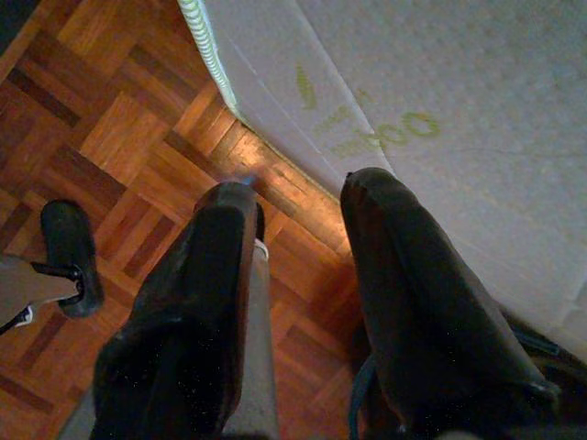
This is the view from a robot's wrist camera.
the surface at [364, 285] distance from viewpoint (cm) = 8.4
more distant: the surface at [221, 138] or the surface at [459, 70] = surface at [221, 138]
the surface at [538, 123] observed depth (cm) = 13.7
lens-to-surface at [537, 225] distance (cm) = 19.3
viewer distance to the surface at [49, 41] (cm) = 61.1
d(the surface at [459, 70], the surface at [537, 225]) (cm) = 10.3
measured depth of the surface at [189, 19] (cm) = 28.4
